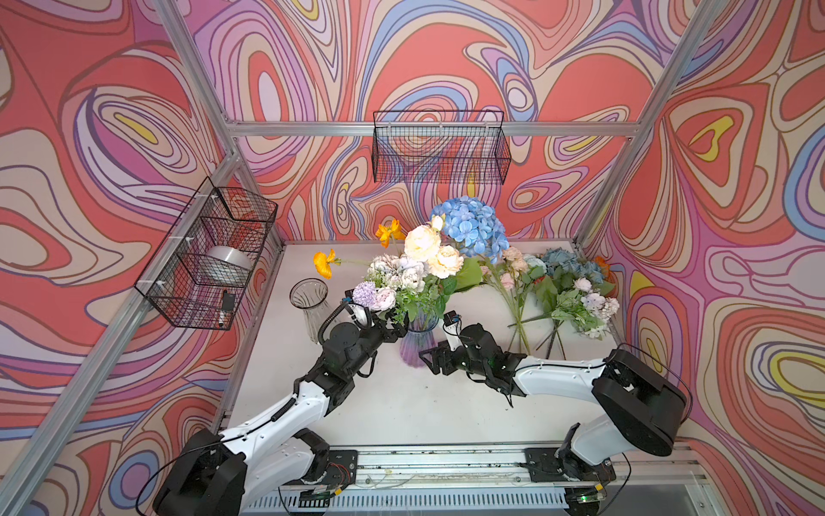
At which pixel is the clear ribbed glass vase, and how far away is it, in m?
(310, 294), 0.852 m
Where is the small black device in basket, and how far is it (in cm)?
(229, 298), 74.6 cm
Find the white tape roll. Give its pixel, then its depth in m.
(228, 254), 0.755 m
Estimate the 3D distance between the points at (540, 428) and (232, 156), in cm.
116.4
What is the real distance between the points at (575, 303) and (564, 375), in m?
0.456
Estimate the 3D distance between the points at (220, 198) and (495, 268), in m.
0.884
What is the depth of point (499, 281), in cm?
109.2
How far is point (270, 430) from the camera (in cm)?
47.5
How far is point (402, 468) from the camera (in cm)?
75.8
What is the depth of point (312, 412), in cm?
55.2
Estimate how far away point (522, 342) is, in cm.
95.3
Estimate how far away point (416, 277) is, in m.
0.686
